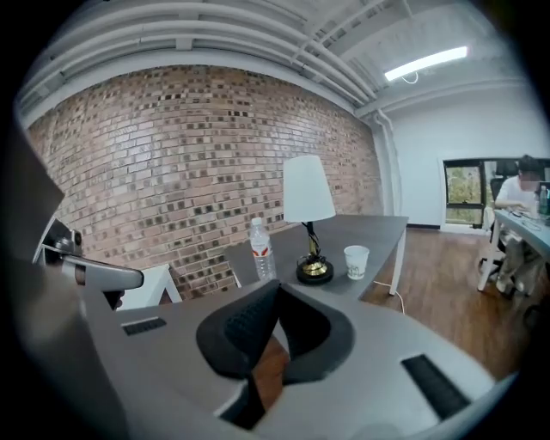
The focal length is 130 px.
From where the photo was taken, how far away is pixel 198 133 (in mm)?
729

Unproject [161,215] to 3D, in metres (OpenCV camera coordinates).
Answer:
(-0.721, -0.017, 0.659)

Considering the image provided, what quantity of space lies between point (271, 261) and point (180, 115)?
112.5cm

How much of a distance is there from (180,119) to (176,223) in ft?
2.382

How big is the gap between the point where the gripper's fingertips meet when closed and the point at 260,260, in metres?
0.317

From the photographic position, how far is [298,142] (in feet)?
3.816

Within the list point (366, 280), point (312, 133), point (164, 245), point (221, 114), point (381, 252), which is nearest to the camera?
point (366, 280)

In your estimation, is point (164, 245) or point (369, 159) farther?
point (369, 159)

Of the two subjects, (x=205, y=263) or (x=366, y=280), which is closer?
(x=366, y=280)

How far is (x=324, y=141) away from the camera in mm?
1354

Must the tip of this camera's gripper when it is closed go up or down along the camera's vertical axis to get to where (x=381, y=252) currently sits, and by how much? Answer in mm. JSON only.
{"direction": "down", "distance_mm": 90}

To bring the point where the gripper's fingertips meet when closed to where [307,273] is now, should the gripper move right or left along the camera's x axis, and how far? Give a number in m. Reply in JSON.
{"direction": "right", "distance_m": 0.109}

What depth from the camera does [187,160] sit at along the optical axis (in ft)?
2.353

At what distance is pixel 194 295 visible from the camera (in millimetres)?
762

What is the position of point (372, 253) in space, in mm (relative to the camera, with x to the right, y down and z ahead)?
(399, 146, 456)

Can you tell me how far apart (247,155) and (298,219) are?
0.812m

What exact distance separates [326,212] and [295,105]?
4.779 ft

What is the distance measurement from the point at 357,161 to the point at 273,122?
153.2 cm

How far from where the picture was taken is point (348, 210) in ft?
5.364

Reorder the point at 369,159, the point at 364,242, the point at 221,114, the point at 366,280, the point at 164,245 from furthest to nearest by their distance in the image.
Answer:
the point at 369,159, the point at 221,114, the point at 164,245, the point at 364,242, the point at 366,280

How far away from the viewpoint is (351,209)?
66.29 inches

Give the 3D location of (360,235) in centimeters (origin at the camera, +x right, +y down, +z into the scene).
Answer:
(47.6, 10.1, 65.5)

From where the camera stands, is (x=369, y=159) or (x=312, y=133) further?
(x=369, y=159)

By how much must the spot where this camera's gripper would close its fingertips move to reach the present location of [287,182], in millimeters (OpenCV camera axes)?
(38, -152, 246)

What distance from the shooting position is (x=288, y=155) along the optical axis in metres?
1.107

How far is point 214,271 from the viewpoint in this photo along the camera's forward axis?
0.838 meters

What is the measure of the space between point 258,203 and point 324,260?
2.294 feet
